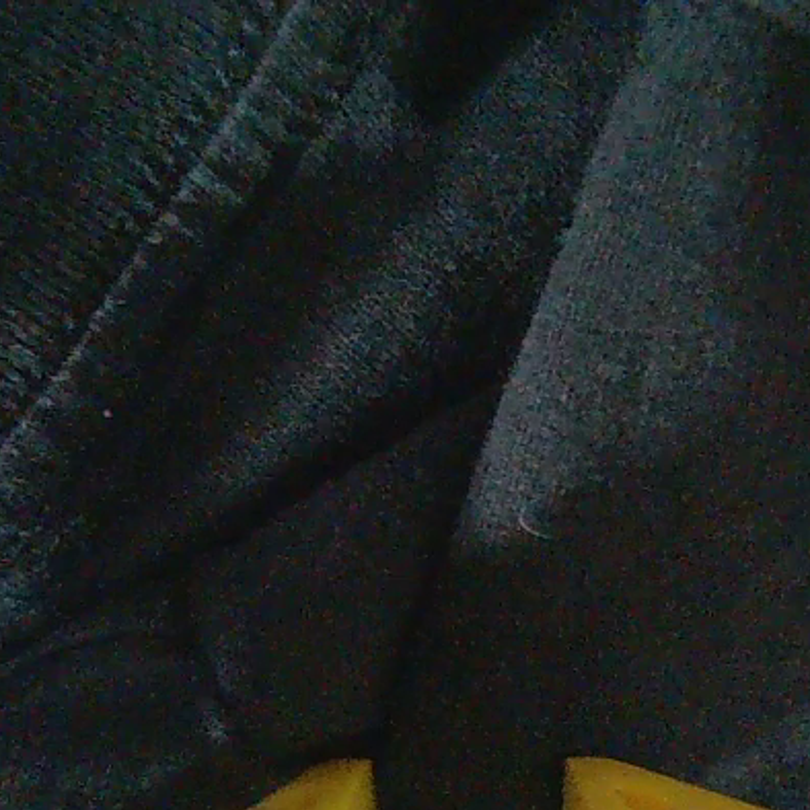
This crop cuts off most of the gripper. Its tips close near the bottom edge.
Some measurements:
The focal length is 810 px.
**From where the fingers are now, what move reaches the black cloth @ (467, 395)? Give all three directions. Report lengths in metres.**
0.000 left, then 0.045 up, then 0.011 forward

